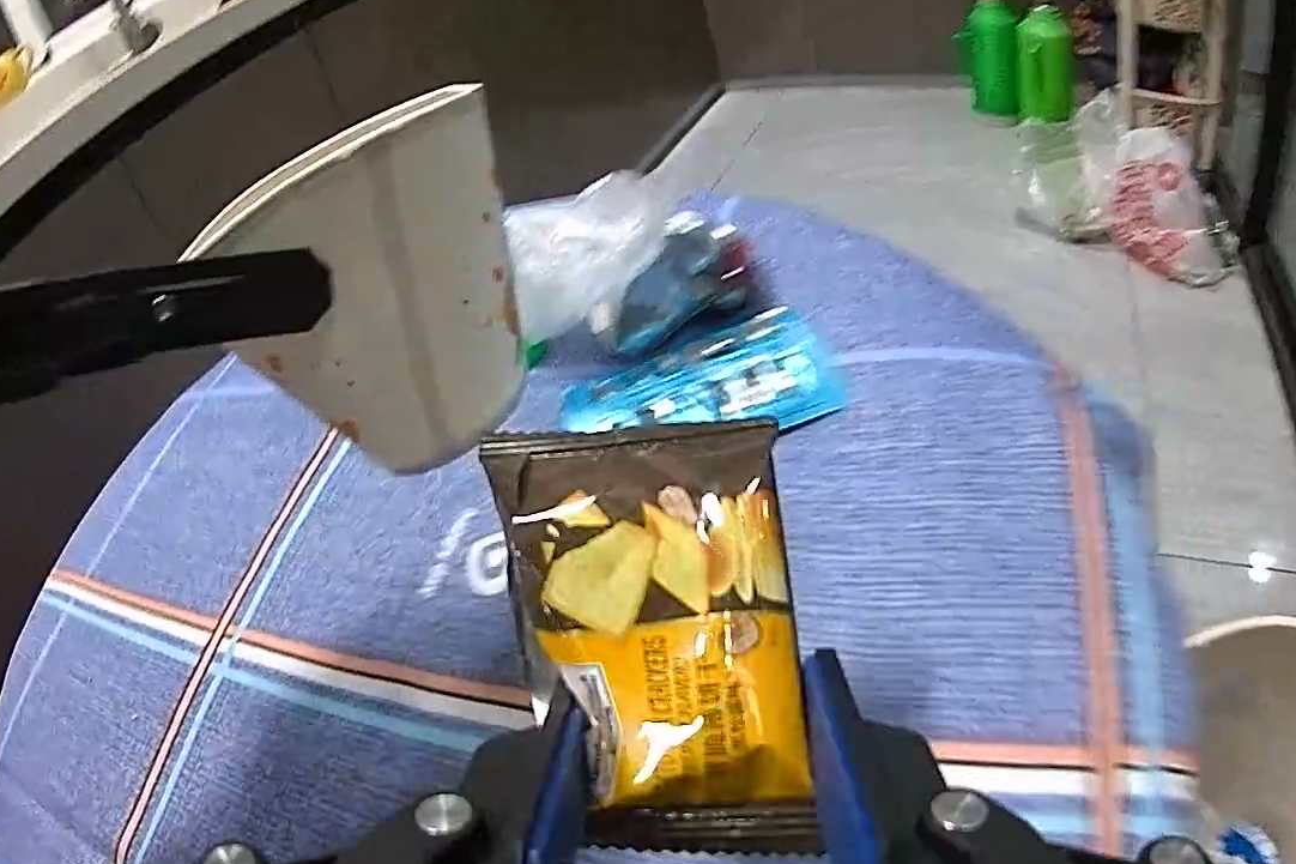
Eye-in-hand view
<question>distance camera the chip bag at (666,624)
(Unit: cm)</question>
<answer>10.2 centimetres</answer>
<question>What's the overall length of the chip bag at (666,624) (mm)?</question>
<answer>64 millimetres</answer>
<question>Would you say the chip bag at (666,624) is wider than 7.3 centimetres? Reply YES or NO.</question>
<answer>NO</answer>
